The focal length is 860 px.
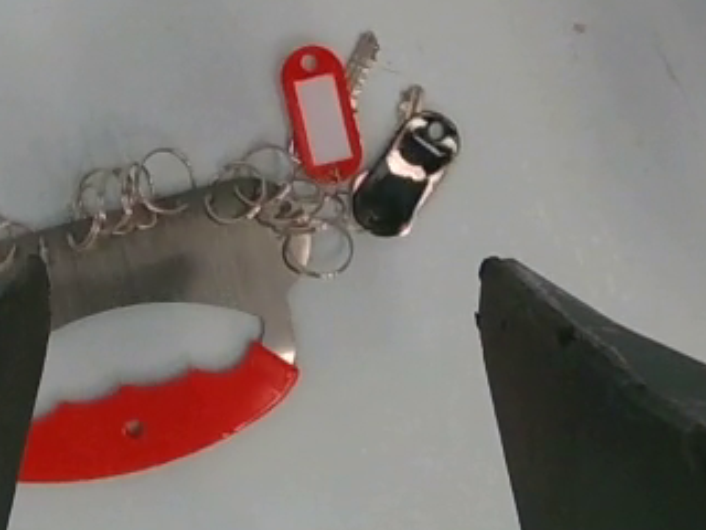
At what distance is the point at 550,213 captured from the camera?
0.315m

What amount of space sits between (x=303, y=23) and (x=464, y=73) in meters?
0.060

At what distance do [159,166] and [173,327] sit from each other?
5.6cm

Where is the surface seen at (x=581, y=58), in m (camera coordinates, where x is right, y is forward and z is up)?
(0.082, 0.312, 0.074)

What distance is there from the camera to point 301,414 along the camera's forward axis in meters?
0.307

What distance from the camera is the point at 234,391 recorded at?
0.987ft

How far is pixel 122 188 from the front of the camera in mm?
293

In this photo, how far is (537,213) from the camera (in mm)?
314

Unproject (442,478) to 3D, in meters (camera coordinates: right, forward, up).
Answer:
(0.031, 0.315, -0.074)

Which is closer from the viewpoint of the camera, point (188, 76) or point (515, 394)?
point (515, 394)

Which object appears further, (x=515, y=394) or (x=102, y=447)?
(x=102, y=447)

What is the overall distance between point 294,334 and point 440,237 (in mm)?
62

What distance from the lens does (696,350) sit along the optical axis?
0.324m

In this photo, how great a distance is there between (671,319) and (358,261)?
115mm

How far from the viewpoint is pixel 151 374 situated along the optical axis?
299 mm

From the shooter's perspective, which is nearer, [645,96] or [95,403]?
[95,403]

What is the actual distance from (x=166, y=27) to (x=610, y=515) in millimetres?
240

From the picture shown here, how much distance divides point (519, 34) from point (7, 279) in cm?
22.8

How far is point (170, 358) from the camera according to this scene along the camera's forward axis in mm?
300

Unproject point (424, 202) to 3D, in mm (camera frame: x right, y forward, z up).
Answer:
(25, 308, 23)

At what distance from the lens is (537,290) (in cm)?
13.0

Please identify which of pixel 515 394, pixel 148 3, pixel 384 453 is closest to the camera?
pixel 515 394

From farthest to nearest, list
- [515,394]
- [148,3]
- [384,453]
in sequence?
[384,453]
[148,3]
[515,394]
